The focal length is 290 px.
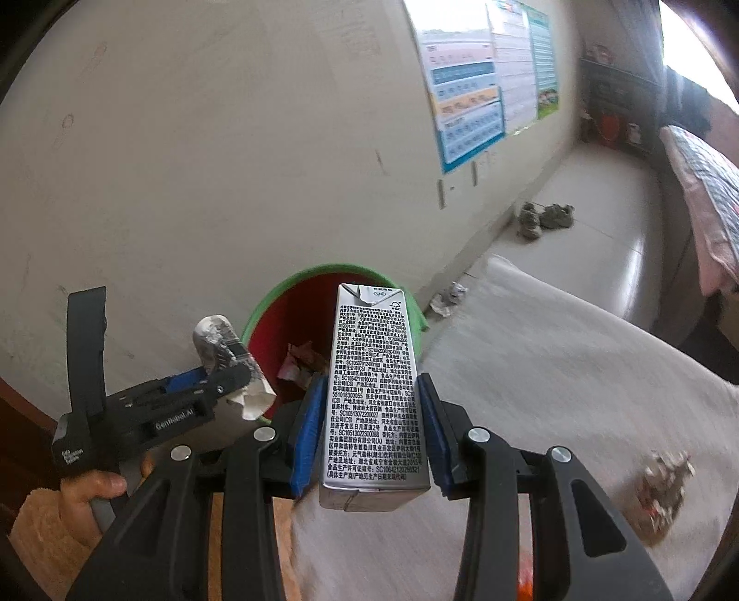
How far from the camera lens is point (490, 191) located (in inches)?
33.66

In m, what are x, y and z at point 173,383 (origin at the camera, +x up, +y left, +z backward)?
(-0.064, 0.177, -0.205)

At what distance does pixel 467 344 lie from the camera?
0.305 metres

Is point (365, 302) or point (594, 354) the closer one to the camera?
point (365, 302)

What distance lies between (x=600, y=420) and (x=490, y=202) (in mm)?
871

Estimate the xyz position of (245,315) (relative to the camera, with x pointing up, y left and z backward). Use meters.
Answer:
(-0.008, 0.230, -0.490)

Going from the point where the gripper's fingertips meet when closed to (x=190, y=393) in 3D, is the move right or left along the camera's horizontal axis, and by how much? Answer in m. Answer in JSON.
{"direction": "left", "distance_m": 0.110}

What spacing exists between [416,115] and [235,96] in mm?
391

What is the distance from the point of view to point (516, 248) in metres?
0.960

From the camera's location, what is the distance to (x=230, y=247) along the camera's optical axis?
41.1 cm

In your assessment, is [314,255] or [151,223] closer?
[151,223]

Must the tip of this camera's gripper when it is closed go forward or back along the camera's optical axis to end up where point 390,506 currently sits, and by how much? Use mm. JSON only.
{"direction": "back", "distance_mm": 35}

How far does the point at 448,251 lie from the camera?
2.770 feet

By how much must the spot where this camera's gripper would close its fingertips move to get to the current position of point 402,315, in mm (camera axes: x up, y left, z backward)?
(34, -15, -12)

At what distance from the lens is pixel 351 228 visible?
561 millimetres

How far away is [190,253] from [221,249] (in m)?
0.053

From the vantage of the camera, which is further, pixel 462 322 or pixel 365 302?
pixel 462 322

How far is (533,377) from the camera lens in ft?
0.846

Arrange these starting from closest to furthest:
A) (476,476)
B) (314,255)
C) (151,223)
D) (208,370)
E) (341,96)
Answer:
1. (476,476)
2. (208,370)
3. (151,223)
4. (341,96)
5. (314,255)

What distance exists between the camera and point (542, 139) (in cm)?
98.4

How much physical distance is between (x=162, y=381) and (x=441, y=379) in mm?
278

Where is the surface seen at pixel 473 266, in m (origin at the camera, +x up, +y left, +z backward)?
(0.164, -0.380, -0.981)

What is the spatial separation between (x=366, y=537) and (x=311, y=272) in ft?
1.130

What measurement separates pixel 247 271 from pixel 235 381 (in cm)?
30.1

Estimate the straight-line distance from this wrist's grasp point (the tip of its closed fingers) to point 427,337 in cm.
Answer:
20.9

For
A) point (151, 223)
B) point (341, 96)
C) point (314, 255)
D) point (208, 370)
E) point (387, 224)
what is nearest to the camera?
point (208, 370)

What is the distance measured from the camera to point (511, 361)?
10.89 inches
